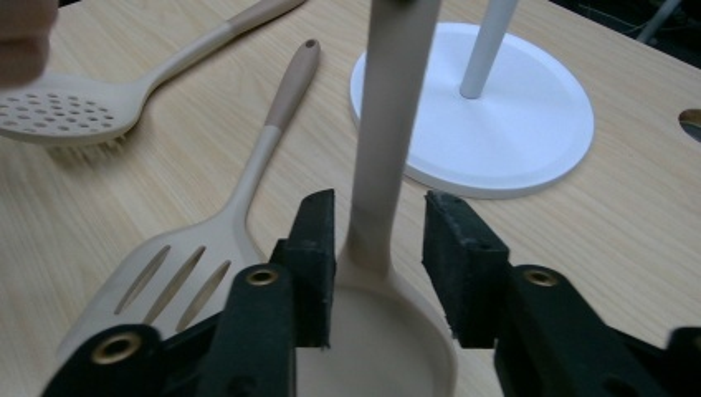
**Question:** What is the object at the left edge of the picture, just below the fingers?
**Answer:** It is a beige skimmer with a head full of small holes.

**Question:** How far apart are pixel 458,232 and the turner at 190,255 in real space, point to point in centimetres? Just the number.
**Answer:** 17.9

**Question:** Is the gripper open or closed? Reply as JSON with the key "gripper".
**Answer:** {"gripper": "open"}

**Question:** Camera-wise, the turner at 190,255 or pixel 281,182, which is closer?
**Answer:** turner at 190,255

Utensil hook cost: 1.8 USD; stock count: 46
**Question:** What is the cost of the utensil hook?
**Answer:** The utensil hook costs 1.8 USD.

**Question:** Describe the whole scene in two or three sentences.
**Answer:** A black two-jawed gripper is positioned over a light wood-grain table with beige kitchen utensils, including a slotted turner, a perforated skimmer and a ladle- or spoon-like tool. A round white base with an upright post stands toward the back. Part of a hand shows at the upper left edge.

